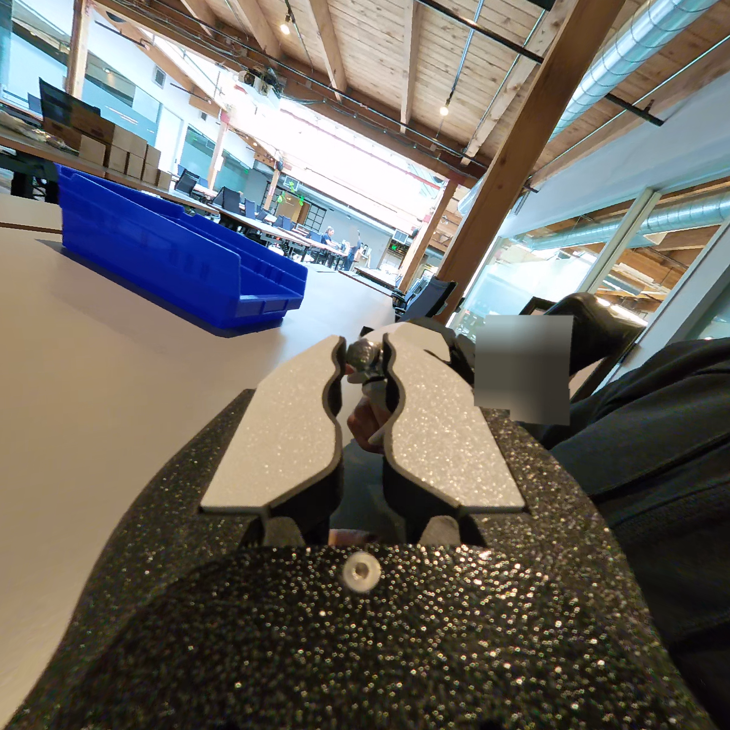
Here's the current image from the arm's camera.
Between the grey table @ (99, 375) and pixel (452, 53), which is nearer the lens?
The grey table @ (99, 375)
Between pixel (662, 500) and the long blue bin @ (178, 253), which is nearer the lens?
Pixel (662, 500)
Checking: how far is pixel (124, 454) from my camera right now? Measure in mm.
185 mm
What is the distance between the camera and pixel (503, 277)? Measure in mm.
4811 mm
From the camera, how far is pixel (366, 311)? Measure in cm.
122.4 cm
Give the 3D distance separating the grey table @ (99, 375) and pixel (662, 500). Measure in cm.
40.2 cm
